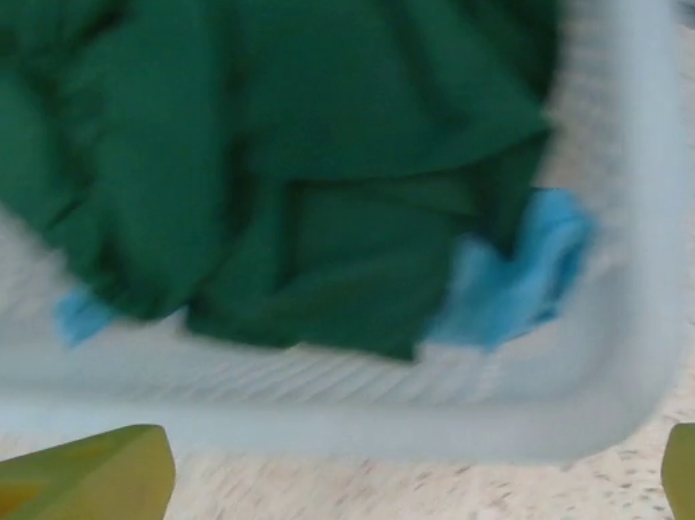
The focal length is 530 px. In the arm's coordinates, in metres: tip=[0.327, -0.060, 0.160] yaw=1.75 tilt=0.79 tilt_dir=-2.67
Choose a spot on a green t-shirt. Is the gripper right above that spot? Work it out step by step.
Green t-shirt: at (286, 132)
Going straight down, the gripper lands at: (509, 427)
Gap right in the image ≈ -0.072 m
Gap up in the image ≈ 0.115 m
Image right, in the arm's axes = (cos(yaw), sin(yaw)) = (cos(1.75), sin(1.75)) = (-0.178, 0.984)
Image up, in the arm's axes = (-sin(yaw), cos(yaw)) = (-0.984, -0.178)
Move = gap right × image right + gap up × image up = -0.072 × (-0.178, 0.984) + 0.115 × (-0.984, -0.178) = (-0.100, -0.091) m
New position = tip + move = (0.327, -0.060) + (-0.100, -0.091) = (0.227, -0.151) m
Distance to move = √((-0.100)² + (-0.091)²) = 0.135 m
Lined up (within 0.02 m)? 0.135 ≥ 0.02, so no
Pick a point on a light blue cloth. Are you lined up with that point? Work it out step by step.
Light blue cloth: at (514, 284)
Going straight down, the gripper lands at: (509, 427)
Gap right in the image ≈ 0.012 m
Gap up in the image ≈ 0.048 m
Image right, in the arm's axes = (cos(yaw), sin(yaw)) = (cos(1.75), sin(1.75)) = (-0.178, 0.984)
Image up, in the arm's axes = (-sin(yaw), cos(yaw)) = (-0.984, -0.178)
Move = gap right × image right + gap up × image up = 0.012 × (-0.178, 0.984) + 0.048 × (-0.984, -0.178) = (-0.049, 0.003) m
New position = tip + move = (0.327, -0.060) + (-0.049, 0.003) = (0.278, -0.057) m
Distance to move = √((-0.049)² + 0.003²) = 0.049 m
Lined up (within 0.02 m)? 0.049 ≥ 0.02, so no
